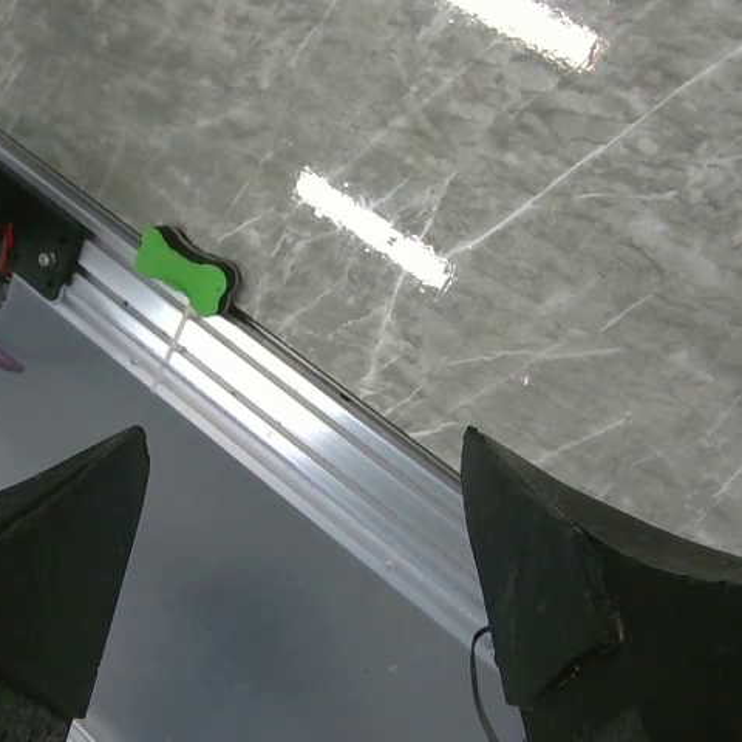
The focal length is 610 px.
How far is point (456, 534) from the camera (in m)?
0.390
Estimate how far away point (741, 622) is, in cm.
4.8
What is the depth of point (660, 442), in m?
0.324
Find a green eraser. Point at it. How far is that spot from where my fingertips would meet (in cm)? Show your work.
Where the fingertips would meet: pixel (301, 443), depth: about 14.9 cm
Green eraser: pixel (167, 258), depth: about 41.0 cm
Forward = object depth - fingertip depth = 41.0 - 14.9 = 26.1 cm
Right of the fingertips: about -10.0 cm
Down from the fingertips: about -9.2 cm
Straight-line distance = sqrt(forward^2 + right^2 + down^2) = sqrt(26.1^2 + (-10.0)^2 + (-9.2)^2) = 29.4 cm
